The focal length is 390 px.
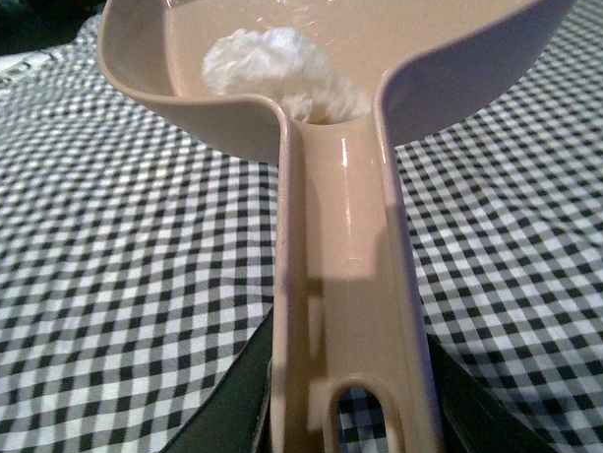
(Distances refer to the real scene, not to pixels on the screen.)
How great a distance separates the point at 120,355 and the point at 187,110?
23.6cm

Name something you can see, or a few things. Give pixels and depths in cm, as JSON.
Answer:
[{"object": "dustpan", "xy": [346, 236], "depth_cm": 10.1}]

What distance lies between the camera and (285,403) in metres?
0.069

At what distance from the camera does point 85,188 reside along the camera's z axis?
0.450 metres

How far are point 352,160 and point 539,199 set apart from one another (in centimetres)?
37.3

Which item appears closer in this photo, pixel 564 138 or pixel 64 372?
pixel 64 372

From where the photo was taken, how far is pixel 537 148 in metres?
0.461

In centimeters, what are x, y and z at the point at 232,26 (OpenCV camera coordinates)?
(-3.8, -11.1, 21.8)

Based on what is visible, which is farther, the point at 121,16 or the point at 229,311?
the point at 229,311

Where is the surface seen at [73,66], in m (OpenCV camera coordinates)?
(-0.453, -0.317, 0.776)

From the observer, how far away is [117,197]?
1.408 ft

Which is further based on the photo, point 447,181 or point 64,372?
point 447,181

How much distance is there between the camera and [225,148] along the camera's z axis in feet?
0.469

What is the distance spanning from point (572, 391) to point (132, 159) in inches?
19.49

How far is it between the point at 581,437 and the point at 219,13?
13.56 inches

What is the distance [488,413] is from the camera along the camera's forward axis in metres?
0.066

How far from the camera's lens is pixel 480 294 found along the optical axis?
0.337 meters

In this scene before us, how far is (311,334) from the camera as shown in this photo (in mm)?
87
